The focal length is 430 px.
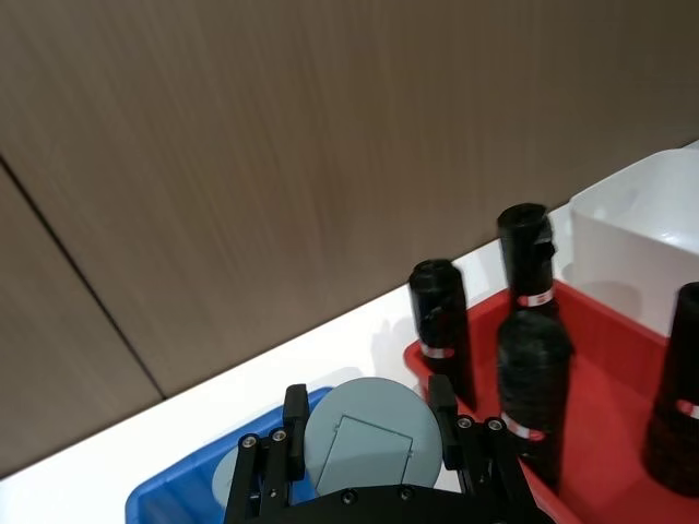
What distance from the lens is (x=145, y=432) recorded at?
17.66 inches

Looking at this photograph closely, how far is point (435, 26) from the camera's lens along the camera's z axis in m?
0.449

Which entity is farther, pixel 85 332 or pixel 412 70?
pixel 412 70

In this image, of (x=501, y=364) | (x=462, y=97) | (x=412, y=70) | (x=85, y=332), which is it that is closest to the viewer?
(x=501, y=364)

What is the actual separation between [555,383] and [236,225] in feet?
1.057

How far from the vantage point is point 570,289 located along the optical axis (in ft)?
1.334

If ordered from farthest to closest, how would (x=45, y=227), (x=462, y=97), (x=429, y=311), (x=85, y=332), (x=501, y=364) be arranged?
1. (x=462, y=97)
2. (x=85, y=332)
3. (x=45, y=227)
4. (x=429, y=311)
5. (x=501, y=364)

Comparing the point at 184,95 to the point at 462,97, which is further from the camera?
the point at 462,97

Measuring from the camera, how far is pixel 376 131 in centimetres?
46.8

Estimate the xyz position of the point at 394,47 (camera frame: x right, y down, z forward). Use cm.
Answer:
(4.5, -21.4, 43.9)

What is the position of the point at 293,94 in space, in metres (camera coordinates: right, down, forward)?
(-0.056, -0.155, 0.412)

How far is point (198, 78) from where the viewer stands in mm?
370

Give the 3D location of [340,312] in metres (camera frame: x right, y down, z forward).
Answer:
(-0.014, 0.072, 0.550)

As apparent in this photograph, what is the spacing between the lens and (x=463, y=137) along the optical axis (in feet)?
1.721

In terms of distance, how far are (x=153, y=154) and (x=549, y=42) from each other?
0.475 metres

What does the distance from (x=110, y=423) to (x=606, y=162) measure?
0.767 m

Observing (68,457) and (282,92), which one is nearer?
(282,92)

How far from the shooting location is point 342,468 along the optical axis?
15.4 cm

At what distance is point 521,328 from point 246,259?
0.301 m

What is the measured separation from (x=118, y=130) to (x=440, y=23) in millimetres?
334

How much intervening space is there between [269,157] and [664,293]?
0.389 m

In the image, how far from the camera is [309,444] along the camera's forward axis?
0.158m

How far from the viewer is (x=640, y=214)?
52.6cm
